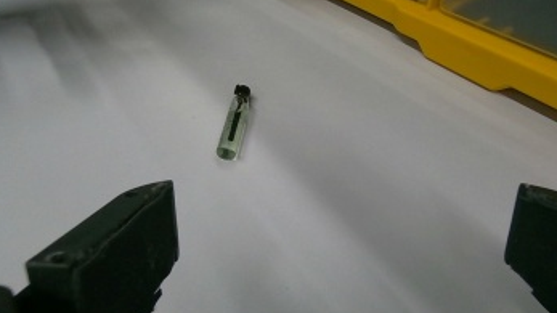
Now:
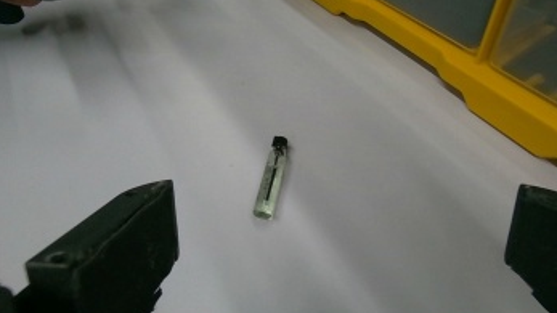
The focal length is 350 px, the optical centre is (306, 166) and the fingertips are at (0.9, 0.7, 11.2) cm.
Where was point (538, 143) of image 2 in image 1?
[492, 76]
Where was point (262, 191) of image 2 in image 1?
[225, 132]
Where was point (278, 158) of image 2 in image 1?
[241, 104]
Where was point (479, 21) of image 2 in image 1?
out of view
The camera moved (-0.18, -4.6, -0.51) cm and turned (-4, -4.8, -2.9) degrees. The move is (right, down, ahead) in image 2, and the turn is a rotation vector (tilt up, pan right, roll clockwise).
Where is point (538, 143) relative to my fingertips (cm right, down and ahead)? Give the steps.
Match in image 1: (492, 76)
Lens distortion: small
With the camera's turn undone = (492, 76) rotated by (4, 4.8, 2.9) degrees = (541, 55)
Parallax in y = 55 - 143 = -88 px
Pixels from centre = 55 - 166 = -111 px
Depth = (focal length * move down - pixels from centre * move ahead) / parallax = (350 * (-4.6) - (-111) * (-0.51)) / (-88) = (-1610 - 56.61) / (-88) = -1666.61 / (-88) = 18.9 cm
Right of the camera = (x - centre x) * depth / focal length = (538 - 306) * 18.9 / 350 = 12.5 cm
Down from the camera = (y - centre y) * depth / focal length = (143 - 166) * 18.9 / 350 = -1.2 cm
From the fingertips = (right, down, depth) - fingertips = (12.5, -1.2, 18.9) - (0.9, 0.7, 11.2) = (11.6, -1.9, 7.7) cm
Is that point where the fingertips would close? no
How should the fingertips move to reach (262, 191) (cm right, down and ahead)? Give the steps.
Match in image 1: (225, 132)
Lens distortion: small
With the camera's turn undone = (225, 132) rotated by (4, 4.8, 2.9) degrees = (257, 105)
Parallax in y = 105 - 191 = -86 px
Pixels from centre = 105 - 166 = -61 px
Depth = (focal length * move down - pixels from centre * move ahead) / parallax = (350 * (-4.6) - (-61) * (-0.51)) / (-86) = (-1610 - 31.11) / (-86) = -1641.11 / (-86) = 19.1 cm
Right of the camera = (x - centre x) * depth / focal length = (262 - 306) * 19.1 / 350 = -2.4 cm
Down from the camera = (y - centre y) * depth / focal length = (191 - 166) * 19.1 / 350 = 1.4 cm
From the fingertips = (right, down, depth) - fingertips = (-2.4, 1.4, 19.1) - (0.9, 0.7, 11.2) = (-3.3, 0.7, 7.9) cm
Is that point where the fingertips would close? no
